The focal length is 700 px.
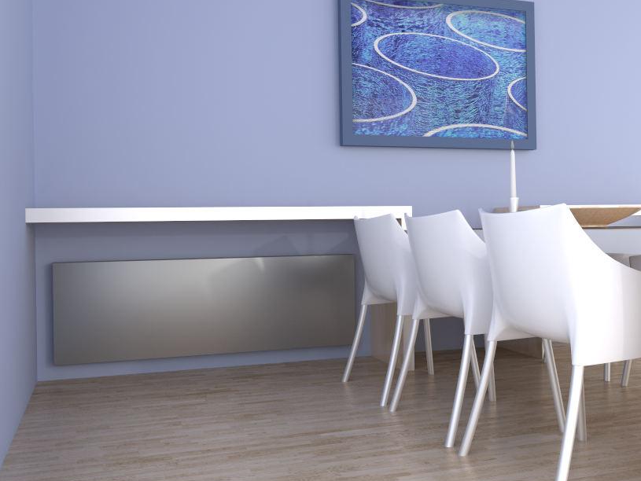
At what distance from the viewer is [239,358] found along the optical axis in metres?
3.77

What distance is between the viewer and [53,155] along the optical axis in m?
3.48

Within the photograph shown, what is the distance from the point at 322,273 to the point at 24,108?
1691mm

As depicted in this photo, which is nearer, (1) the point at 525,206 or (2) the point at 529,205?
(1) the point at 525,206

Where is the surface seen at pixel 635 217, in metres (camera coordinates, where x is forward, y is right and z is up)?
(3.67, 1.67, 0.12)

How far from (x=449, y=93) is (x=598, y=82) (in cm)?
111

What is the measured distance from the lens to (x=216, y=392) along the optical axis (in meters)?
3.17

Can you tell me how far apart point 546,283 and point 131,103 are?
8.05 feet

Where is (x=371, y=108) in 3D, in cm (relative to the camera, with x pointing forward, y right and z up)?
(391, 29, 75)

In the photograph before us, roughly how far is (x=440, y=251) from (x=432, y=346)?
1776 millimetres

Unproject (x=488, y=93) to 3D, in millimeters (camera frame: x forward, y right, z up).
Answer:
(4128, 998, 874)

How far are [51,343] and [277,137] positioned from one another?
157 centimetres

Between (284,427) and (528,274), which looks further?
(284,427)

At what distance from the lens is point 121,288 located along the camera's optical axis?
11.5ft

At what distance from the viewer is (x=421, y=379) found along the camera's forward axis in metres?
3.36

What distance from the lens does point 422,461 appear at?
2193 mm

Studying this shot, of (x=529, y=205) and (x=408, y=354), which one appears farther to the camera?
(x=529, y=205)

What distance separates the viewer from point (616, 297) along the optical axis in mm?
1862

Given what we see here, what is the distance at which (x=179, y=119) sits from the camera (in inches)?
144

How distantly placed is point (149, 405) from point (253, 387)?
0.51 meters

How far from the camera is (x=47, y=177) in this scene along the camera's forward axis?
11.4 ft

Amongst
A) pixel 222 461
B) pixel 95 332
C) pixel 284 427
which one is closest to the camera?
pixel 222 461

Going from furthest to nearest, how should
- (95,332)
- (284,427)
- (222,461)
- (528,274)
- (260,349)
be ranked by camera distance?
(260,349)
(95,332)
(284,427)
(222,461)
(528,274)
